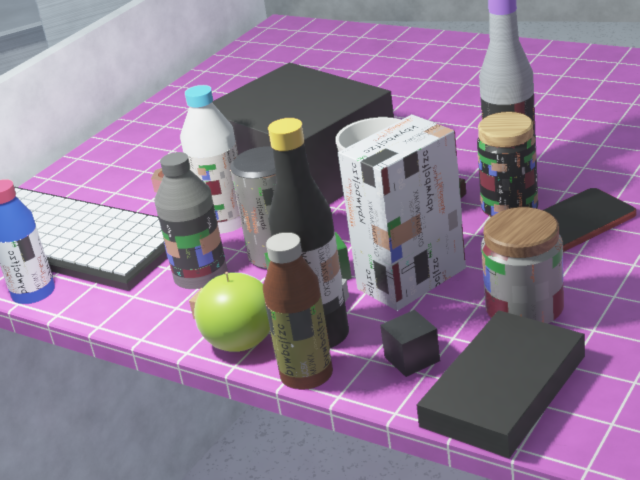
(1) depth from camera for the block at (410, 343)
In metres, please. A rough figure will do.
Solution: around 1.03m
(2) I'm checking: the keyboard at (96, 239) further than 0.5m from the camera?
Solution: yes
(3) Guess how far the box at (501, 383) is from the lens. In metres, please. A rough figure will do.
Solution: around 0.98m
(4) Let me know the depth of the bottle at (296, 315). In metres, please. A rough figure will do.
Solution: around 1.01m
